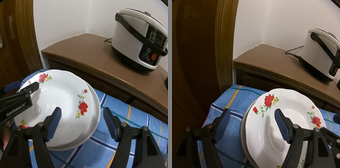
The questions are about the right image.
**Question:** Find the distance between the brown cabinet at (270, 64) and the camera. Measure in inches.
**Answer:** 9.3 in

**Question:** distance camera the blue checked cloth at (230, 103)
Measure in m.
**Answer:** 0.162 m

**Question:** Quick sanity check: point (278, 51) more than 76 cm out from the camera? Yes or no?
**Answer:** no

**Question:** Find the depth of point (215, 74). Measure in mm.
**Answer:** 164 mm

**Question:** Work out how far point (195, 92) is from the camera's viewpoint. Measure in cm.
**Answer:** 25.6 cm

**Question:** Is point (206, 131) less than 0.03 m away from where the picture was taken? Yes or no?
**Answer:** no

